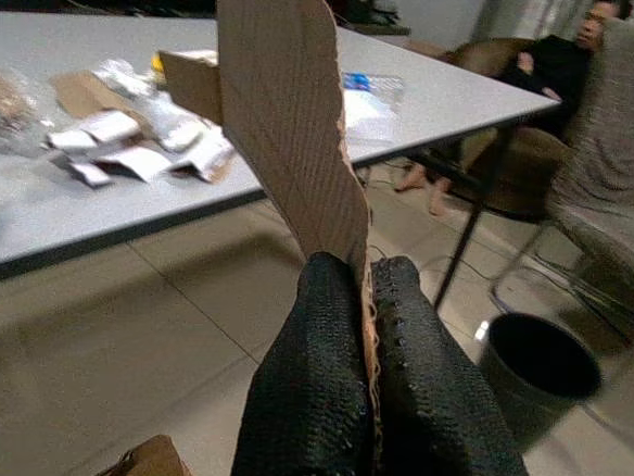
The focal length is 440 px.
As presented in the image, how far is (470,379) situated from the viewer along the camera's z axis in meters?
0.061

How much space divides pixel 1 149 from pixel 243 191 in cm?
19.9

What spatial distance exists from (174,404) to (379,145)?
718 millimetres

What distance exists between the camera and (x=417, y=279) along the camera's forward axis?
0.084 meters

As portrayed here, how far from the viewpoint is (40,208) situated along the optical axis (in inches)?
12.30

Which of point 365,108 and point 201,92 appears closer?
point 201,92

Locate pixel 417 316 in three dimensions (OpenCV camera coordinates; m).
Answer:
(0.016, 0.013, 0.070)

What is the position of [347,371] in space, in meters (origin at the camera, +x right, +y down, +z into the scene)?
(0.004, 0.018, 0.060)

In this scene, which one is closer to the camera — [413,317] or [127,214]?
[413,317]

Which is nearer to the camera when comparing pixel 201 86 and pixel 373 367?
pixel 373 367

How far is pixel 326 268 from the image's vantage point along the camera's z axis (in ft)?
0.275

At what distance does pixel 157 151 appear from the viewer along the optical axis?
1.273ft

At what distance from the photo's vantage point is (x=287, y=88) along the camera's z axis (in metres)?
0.117

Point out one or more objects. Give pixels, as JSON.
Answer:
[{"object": "black round bin", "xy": [536, 363]}]

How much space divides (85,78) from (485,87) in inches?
28.63

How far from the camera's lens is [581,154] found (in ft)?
3.725

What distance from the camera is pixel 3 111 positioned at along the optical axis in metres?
0.352

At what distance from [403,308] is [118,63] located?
544mm
